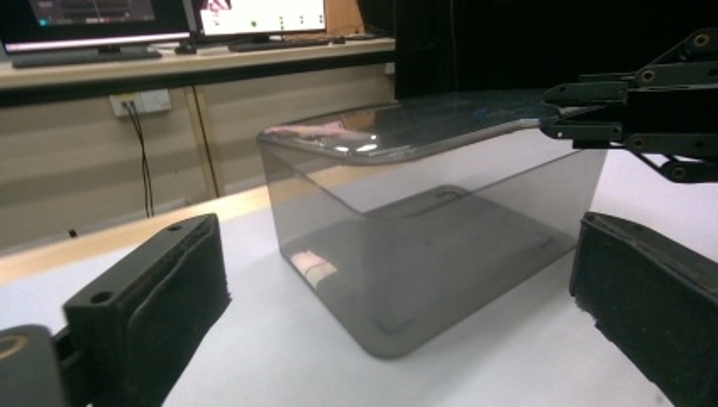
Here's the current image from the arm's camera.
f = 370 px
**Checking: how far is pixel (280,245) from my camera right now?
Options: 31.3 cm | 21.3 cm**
31.3 cm

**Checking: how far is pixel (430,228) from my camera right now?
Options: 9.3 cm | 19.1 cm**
19.1 cm

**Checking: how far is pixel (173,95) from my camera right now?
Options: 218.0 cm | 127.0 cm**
127.0 cm

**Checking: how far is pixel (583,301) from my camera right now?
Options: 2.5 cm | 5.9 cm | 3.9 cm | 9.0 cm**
9.0 cm

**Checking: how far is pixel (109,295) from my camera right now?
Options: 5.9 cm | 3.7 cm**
5.9 cm

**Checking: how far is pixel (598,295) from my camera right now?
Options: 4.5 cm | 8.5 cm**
8.5 cm

